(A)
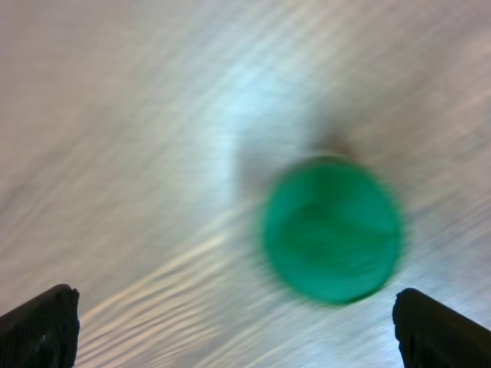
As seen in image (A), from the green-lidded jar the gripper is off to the left.
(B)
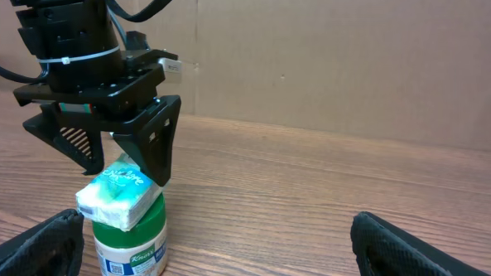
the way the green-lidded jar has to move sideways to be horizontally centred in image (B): right.
